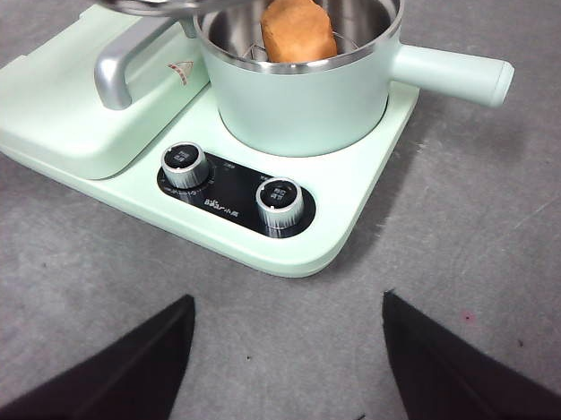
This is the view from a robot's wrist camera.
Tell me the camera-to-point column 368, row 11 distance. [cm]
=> 32.7
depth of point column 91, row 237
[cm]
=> 36.9
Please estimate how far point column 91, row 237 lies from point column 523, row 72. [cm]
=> 48.2
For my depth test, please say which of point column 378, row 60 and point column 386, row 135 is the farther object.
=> point column 386, row 135
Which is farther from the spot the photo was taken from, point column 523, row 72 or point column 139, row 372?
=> point column 523, row 72
